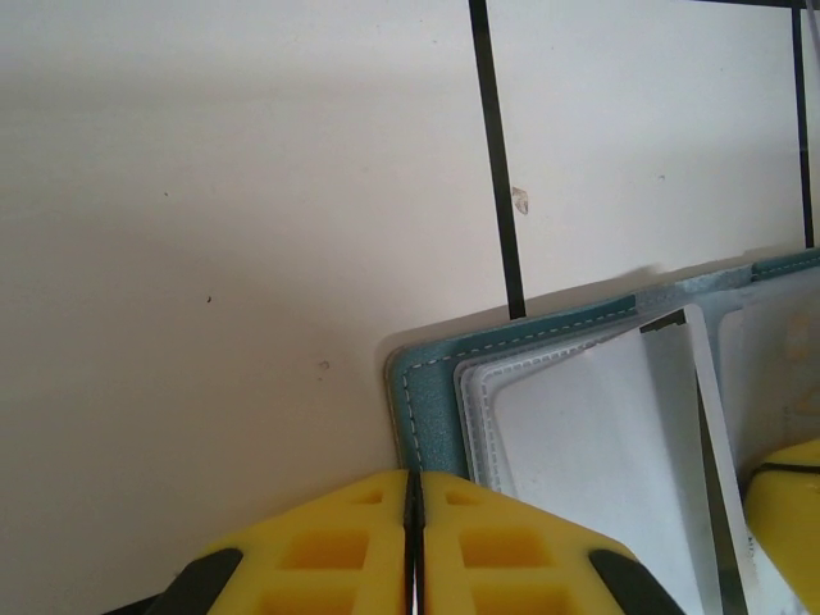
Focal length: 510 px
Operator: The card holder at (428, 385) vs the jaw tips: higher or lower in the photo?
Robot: higher
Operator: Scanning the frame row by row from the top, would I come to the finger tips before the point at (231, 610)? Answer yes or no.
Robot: yes
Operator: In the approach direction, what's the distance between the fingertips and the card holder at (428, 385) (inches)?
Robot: around 0.3 in
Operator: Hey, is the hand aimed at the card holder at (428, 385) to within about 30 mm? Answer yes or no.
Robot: yes
